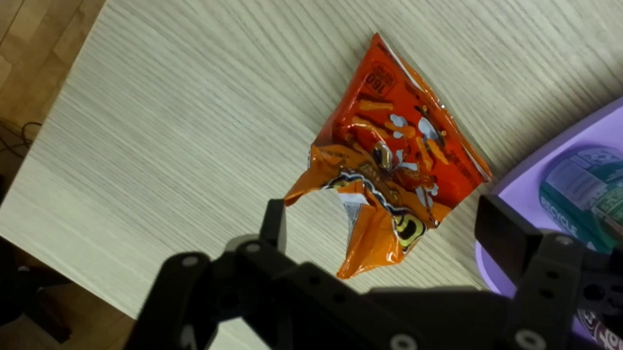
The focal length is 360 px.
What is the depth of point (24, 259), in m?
1.318
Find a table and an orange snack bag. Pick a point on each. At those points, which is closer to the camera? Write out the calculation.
Table: at (170, 170), depth ≈ 26.6 cm
Orange snack bag: at (398, 131), depth ≈ 19.7 cm
Compare the depths: 19.7 < 26.6
Answer: orange snack bag
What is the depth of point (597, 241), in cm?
17.6
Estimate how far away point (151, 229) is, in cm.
29.1
